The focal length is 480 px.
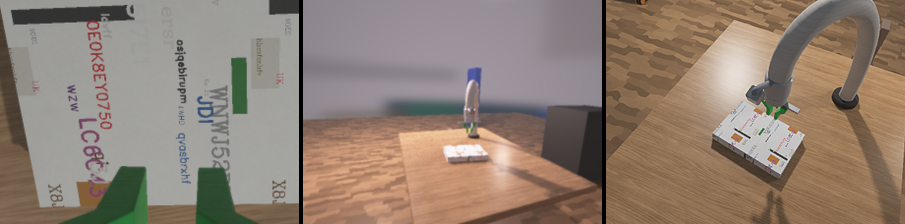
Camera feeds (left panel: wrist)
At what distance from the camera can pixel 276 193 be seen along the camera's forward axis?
0.25m

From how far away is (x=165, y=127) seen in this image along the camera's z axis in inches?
9.60

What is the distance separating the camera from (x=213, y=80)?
0.23 m

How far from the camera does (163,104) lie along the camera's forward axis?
239mm

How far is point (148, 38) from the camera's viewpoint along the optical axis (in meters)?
0.23

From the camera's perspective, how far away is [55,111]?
249 millimetres

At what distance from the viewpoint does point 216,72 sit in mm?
229
